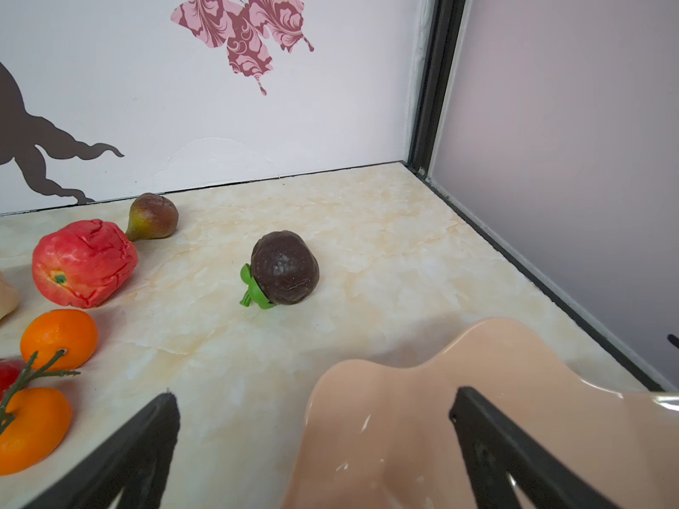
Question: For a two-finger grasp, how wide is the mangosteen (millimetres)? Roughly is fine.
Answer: 66 millimeters

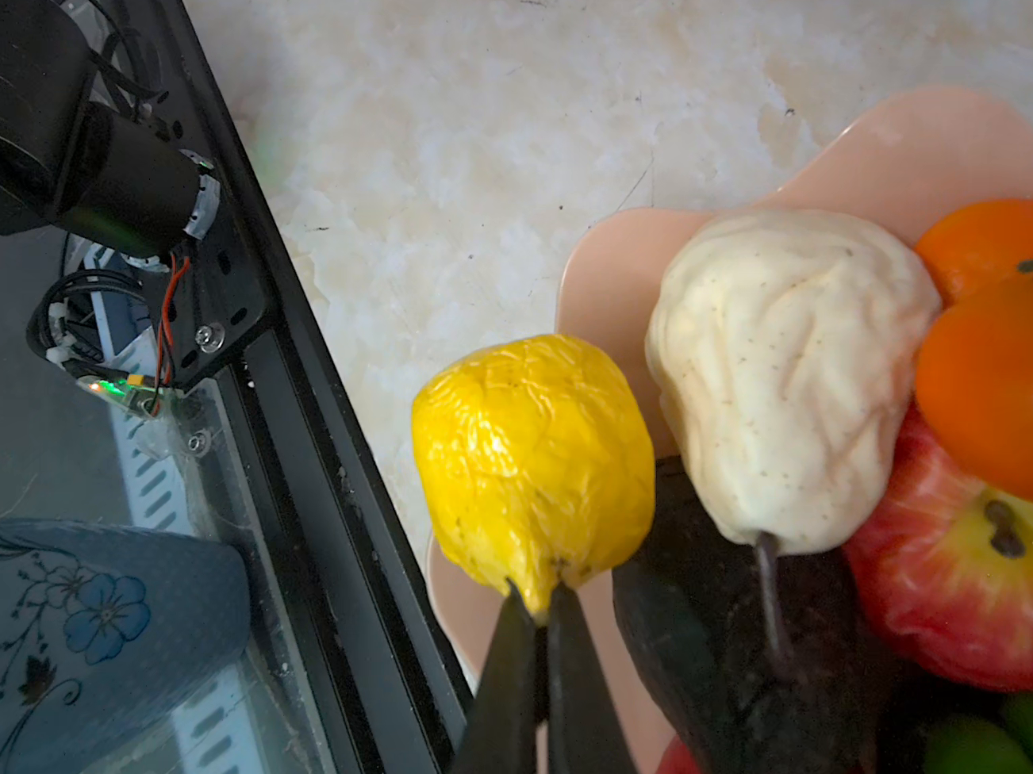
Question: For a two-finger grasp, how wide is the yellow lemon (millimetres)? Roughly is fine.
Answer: 46 millimeters

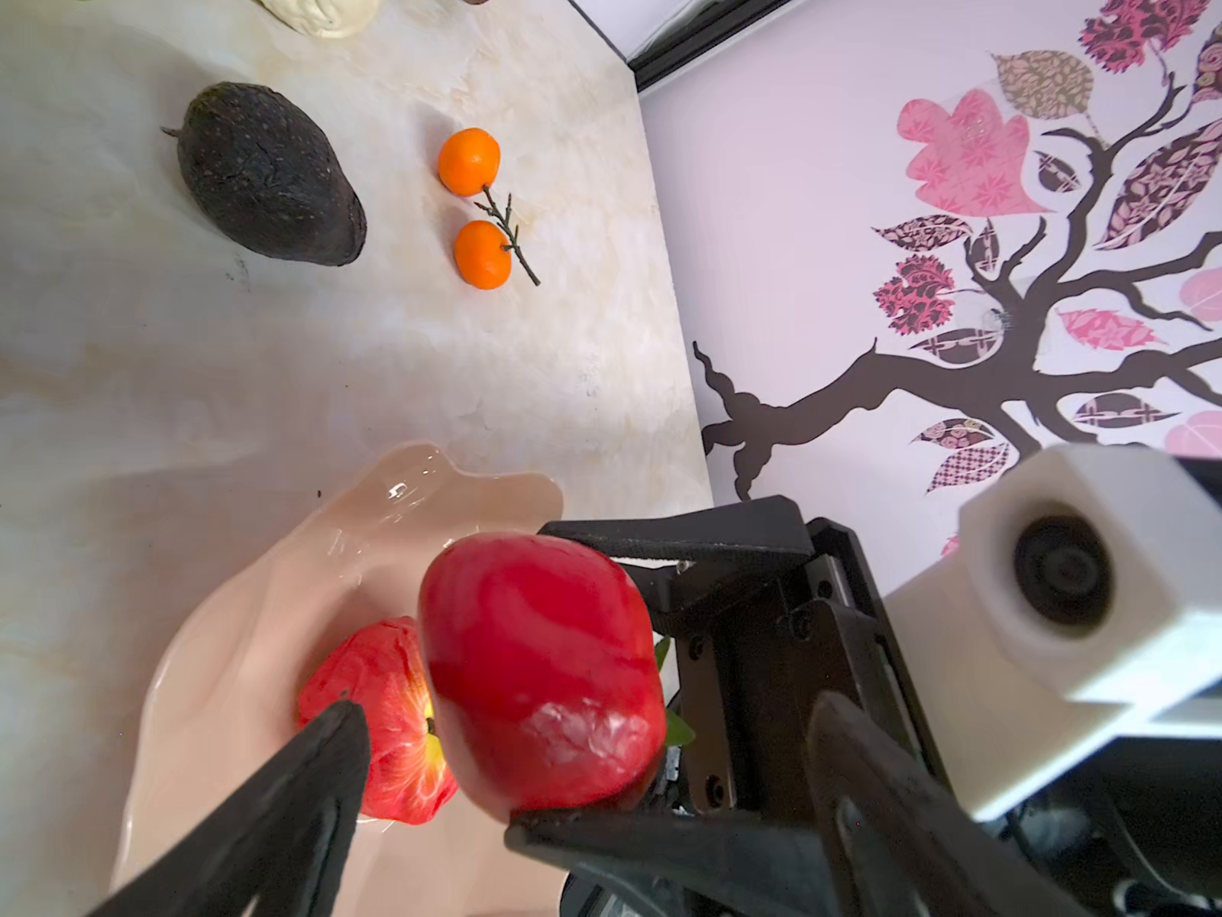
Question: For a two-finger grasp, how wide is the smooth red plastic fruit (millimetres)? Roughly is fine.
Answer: 46 millimeters

